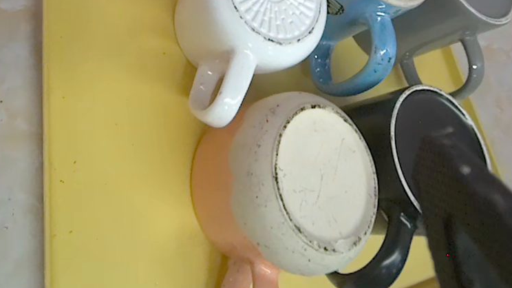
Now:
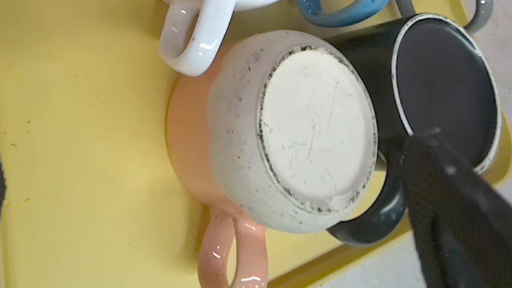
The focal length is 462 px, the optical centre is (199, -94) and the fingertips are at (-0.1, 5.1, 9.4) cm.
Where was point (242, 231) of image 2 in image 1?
[258, 275]
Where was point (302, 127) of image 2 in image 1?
[311, 175]
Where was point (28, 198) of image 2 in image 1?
[71, 230]
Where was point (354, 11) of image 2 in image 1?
[359, 80]
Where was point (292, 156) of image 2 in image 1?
[302, 200]
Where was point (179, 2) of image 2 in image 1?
[206, 64]
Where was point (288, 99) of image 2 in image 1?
[299, 150]
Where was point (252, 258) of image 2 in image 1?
out of view
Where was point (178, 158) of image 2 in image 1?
[201, 207]
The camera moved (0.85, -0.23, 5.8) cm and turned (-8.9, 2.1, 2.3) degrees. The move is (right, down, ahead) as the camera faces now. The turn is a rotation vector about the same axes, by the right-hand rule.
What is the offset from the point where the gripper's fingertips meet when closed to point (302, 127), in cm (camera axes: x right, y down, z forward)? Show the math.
Match in image 1: (311, 175)
Lens distortion: small, but non-square pixels can throw off triangulation
Depth ≈ 21.9 cm
Right of the camera ≈ 4.9 cm
Down from the camera ≈ 9.8 cm
From the fingertips = (right, down, depth) - fingertips = (4.9, 9.8, 21.9) - (-0.1, 5.1, 9.4) = (5.0, 4.7, 12.5) cm
Between the fingers? no
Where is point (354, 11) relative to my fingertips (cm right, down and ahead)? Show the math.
Match in image 1: (359, 80)
Lens distortion: small, but non-square pixels can throw off triangulation
Depth ≈ 27.8 cm
Right of the camera ≈ 9.3 cm
Down from the camera ≈ 5.9 cm
From the fingertips = (right, down, depth) - fingertips = (9.3, 5.9, 27.8) - (-0.1, 5.1, 9.4) = (9.4, 0.8, 18.4) cm
Between the fingers? no
